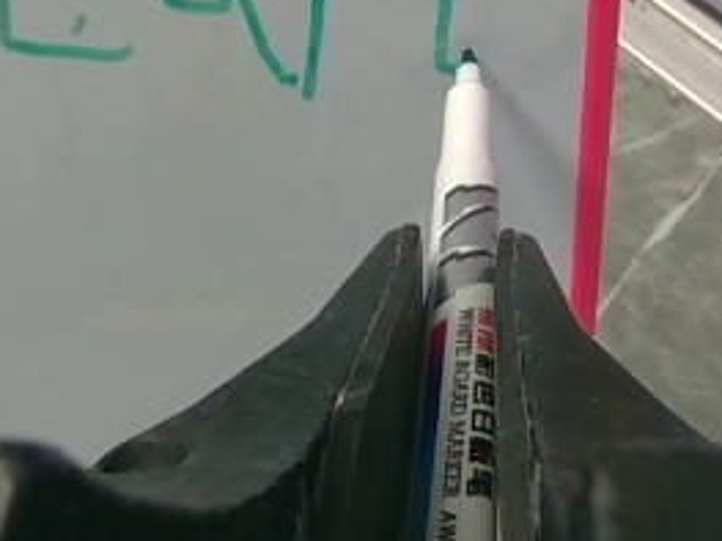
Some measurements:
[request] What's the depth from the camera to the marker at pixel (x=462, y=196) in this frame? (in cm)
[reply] I'd estimate 15.5 centimeters.
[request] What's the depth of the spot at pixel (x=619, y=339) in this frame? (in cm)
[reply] I'd estimate 35.9 centimeters.
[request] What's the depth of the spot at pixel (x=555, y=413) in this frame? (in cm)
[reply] I'd estimate 8.9 centimeters.
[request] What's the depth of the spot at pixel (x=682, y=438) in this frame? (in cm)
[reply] I'd estimate 8.3 centimeters.
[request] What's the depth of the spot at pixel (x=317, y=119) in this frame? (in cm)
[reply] I'd estimate 19.5 centimeters.
